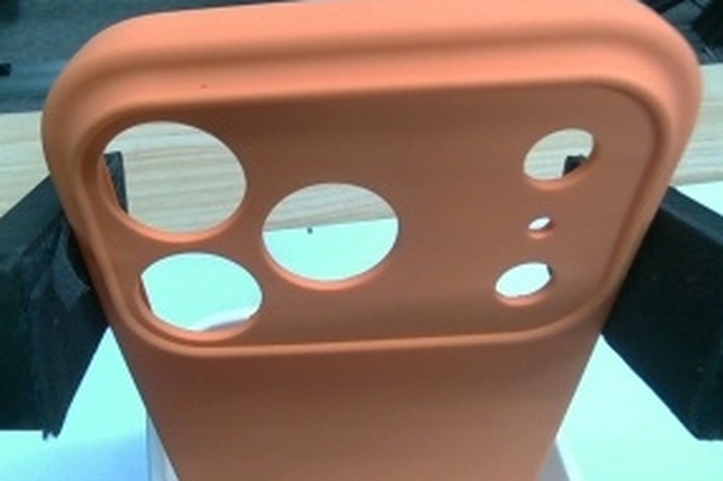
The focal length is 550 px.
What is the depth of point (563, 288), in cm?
8.1
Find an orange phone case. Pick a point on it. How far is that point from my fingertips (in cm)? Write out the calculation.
Where the fingertips would meet: at (333, 188), depth ≈ 11.2 cm
Orange phone case: at (394, 373), depth ≈ 8.8 cm
Ahead = object depth - fingertip depth = 8.8 - 11.2 = -2.4 cm
Right of the fingertips ≈ 0.8 cm
Down from the fingertips ≈ 2.9 cm
Straight-line distance = √(ahead² + right² + down²) = √((-2.4)² + 0.8² + 2.9²) = 3.8 cm
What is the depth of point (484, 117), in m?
0.064
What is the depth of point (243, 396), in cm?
9.1
